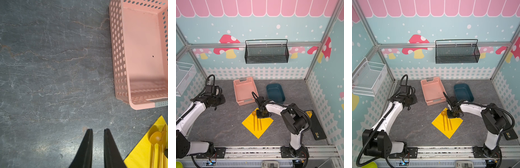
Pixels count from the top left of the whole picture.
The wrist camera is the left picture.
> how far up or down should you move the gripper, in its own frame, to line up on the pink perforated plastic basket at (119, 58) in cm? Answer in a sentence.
You need 3.2 centimetres up.
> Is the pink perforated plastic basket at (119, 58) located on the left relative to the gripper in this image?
Nope.
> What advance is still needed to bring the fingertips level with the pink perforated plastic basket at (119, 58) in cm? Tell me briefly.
16.7 centimetres or so.
